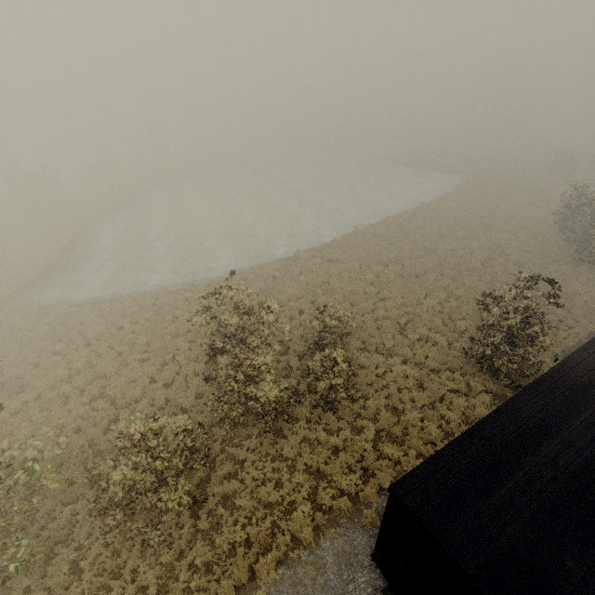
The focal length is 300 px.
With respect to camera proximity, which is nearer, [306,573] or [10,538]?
[306,573]

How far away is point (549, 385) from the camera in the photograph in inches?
256

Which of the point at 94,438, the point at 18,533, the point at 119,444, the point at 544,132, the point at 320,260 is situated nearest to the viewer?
the point at 119,444

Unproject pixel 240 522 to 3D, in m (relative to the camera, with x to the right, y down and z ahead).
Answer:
(-1.78, 7.01, 9.25)

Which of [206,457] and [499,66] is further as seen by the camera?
[499,66]

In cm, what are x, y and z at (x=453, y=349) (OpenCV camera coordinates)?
(784, 260, 1497)

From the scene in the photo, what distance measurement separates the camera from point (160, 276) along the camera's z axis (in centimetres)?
2338

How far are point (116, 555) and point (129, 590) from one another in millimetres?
1275

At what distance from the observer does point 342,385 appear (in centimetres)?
1216

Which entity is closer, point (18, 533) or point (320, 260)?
point (18, 533)

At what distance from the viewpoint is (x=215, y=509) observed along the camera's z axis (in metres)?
9.75

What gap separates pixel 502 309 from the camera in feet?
36.7

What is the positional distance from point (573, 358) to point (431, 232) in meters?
21.6

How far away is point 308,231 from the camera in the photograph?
29.7m

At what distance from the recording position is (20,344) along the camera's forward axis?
16.9 m

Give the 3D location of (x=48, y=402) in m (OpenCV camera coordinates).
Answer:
(-11.02, 4.63, 13.18)

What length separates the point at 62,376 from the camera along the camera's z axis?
14359 millimetres

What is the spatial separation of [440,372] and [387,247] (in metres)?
13.5

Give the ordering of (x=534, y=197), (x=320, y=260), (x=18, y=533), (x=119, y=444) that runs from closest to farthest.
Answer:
(x=119, y=444), (x=18, y=533), (x=320, y=260), (x=534, y=197)
